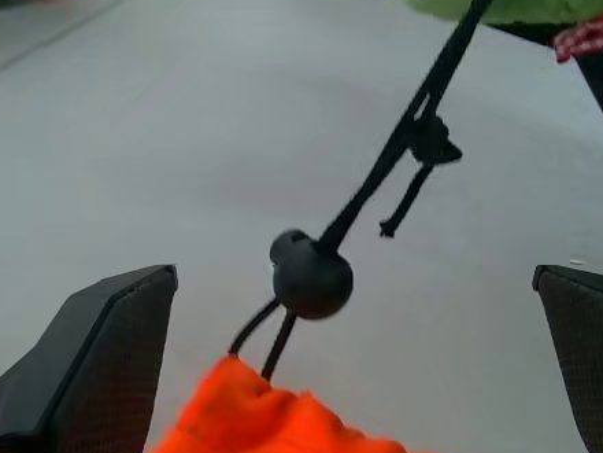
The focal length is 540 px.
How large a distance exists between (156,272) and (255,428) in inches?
2.88

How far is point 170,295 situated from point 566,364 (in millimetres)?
74

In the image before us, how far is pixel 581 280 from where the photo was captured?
88mm

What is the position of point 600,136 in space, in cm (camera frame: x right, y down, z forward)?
(24.1, -7.2, 43.1)

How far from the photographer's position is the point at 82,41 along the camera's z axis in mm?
319

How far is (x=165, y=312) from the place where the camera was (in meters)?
0.10

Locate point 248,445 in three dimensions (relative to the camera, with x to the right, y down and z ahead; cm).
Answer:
(-1.5, 6.1, 14.8)

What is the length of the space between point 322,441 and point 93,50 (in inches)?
10.35

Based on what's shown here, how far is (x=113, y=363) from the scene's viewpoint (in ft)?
0.23

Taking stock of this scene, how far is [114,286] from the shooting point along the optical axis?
0.272ft

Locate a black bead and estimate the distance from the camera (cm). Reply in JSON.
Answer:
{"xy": [310, 277], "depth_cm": 11.9}

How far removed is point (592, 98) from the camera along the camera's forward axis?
50.4 cm

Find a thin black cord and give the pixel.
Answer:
(417, 120)

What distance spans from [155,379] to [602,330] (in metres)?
0.07

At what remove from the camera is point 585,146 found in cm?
40.9

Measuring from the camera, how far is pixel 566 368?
0.09m
